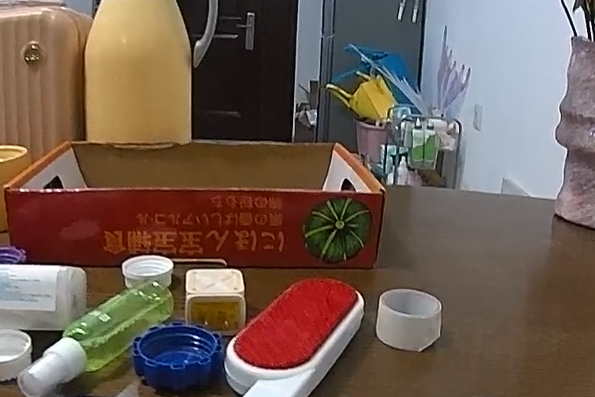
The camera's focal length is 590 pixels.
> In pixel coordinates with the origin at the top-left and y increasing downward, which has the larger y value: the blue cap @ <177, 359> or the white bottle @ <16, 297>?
the blue cap
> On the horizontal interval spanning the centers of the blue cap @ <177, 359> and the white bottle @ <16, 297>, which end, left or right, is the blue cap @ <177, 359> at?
right
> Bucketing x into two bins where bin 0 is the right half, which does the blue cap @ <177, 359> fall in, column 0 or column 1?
column 1
